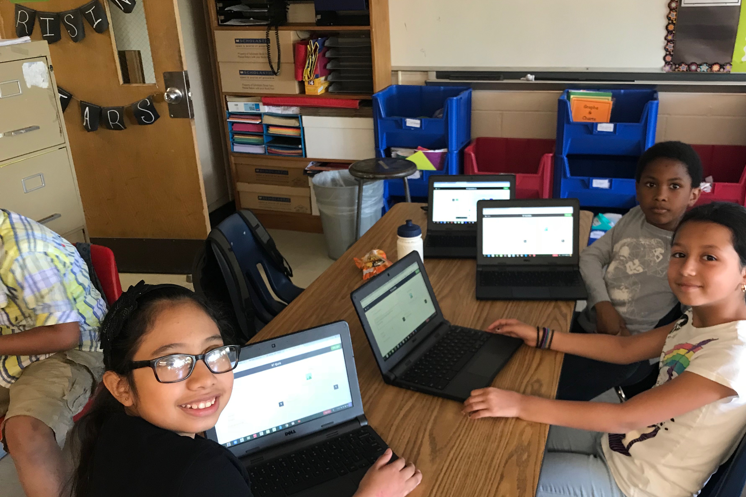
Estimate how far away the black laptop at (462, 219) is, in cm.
227.5
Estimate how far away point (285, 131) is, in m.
4.230
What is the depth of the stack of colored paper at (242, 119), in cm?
430.1
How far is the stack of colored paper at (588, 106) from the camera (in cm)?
367.6
